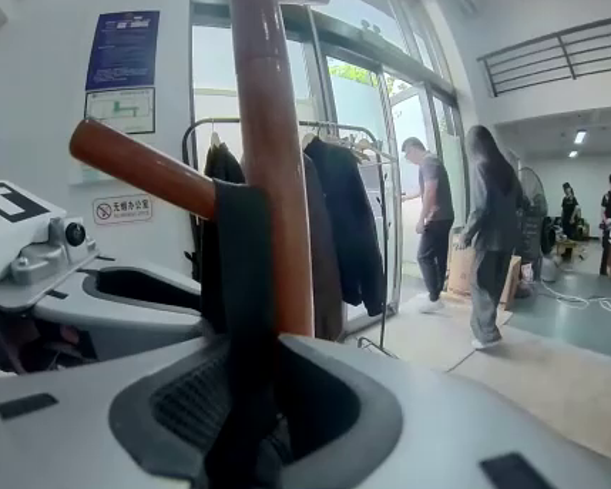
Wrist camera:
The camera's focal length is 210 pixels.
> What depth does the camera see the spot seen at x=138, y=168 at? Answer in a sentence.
Seen from the camera, the spot seen at x=138, y=168 lies at a depth of 58 millimeters.
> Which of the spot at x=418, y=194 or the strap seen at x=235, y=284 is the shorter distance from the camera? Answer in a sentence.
For the spot at x=418, y=194 versus the strap seen at x=235, y=284, closer to the camera is the strap seen at x=235, y=284.
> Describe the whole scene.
A reddish-brown pole with a side branch and a black strap stands in the foreground, rising from a grey, smooth-surfaced device. Behind it are a rack of dark clothes, tall glass doors and signs on a white wall. Two people are near the doors on the right, and more people are visible farther back in the room.
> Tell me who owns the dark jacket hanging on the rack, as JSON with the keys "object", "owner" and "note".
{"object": "dark jacket on the rack", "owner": null, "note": "The photo can't show who owns the jacket."}
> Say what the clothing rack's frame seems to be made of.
The rack's frame seems to be made of dark metal tubing.
